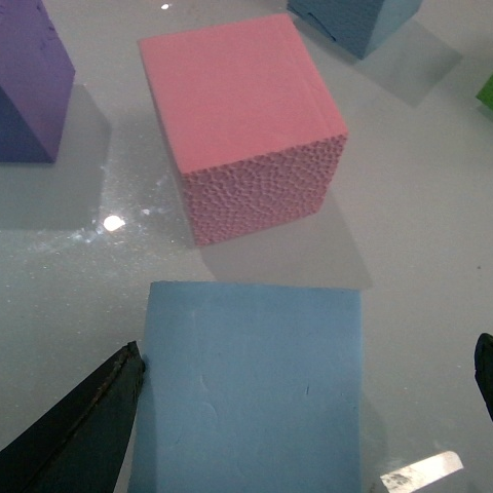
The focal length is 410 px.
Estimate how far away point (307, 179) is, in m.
0.159
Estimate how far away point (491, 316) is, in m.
0.187
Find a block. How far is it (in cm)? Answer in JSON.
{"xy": [252, 118], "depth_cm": 13.8}
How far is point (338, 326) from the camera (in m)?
0.109
